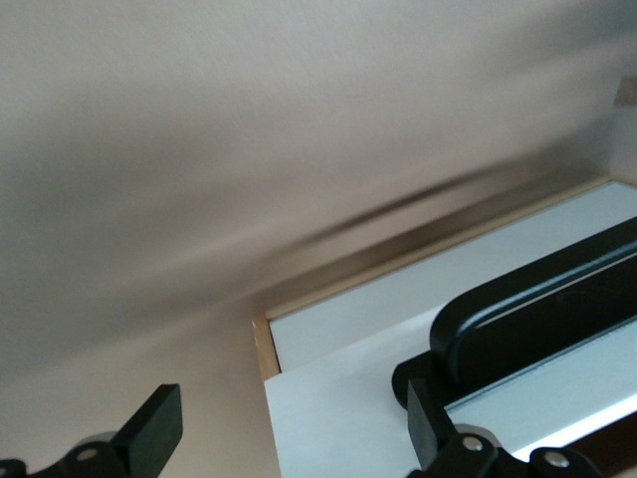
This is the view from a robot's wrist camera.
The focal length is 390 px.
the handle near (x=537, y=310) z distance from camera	17.5 cm
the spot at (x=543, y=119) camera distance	30.6 cm
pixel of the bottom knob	No bottom knob in this image
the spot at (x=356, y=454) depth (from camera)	18.1 cm
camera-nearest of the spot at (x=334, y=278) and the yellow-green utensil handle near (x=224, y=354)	No yellow-green utensil handle in view
